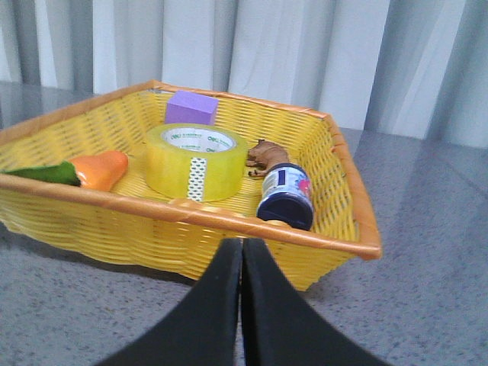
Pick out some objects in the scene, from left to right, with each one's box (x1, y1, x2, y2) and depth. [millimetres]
- yellow basket: [0, 81, 381, 291]; 231 mm
- orange toy carrot: [69, 150, 128, 191]; 326 mm
- yellow tape roll: [146, 124, 248, 201]; 350 mm
- purple block: [165, 91, 218, 125]; 477 mm
- brown toy animal: [246, 140, 290, 177]; 466 mm
- dark blue can: [257, 163, 313, 230]; 314 mm

